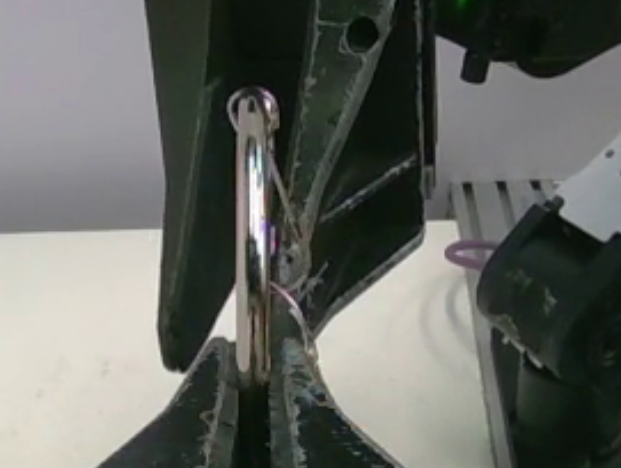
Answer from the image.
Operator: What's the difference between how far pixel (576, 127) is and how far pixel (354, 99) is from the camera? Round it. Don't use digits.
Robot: fifty-eight centimetres
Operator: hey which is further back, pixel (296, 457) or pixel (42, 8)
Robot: pixel (42, 8)
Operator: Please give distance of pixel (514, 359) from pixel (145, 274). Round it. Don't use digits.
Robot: thirty centimetres
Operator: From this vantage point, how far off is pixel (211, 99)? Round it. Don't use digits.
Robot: twenty-one centimetres
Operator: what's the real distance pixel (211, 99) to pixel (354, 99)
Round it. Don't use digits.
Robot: three centimetres
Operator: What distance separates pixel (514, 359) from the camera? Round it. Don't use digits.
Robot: sixty-one centimetres
